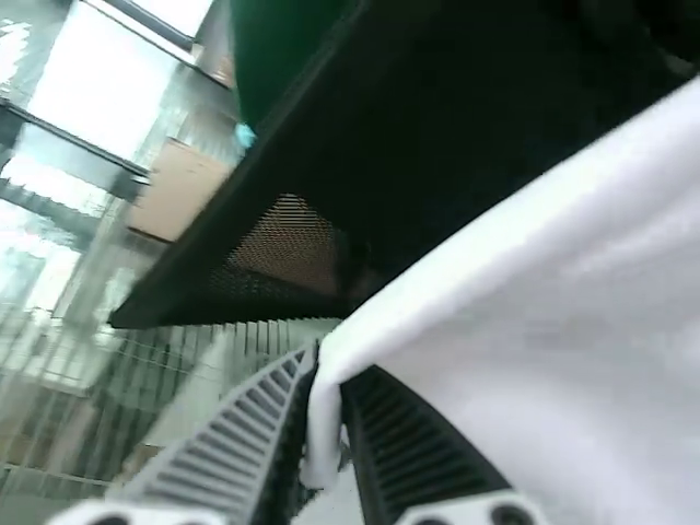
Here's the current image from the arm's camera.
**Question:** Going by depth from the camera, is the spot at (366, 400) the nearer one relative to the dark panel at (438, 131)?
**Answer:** yes

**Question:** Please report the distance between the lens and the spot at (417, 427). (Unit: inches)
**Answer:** 3.8

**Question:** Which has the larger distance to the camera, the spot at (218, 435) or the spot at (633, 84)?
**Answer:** spot at (633, 84)

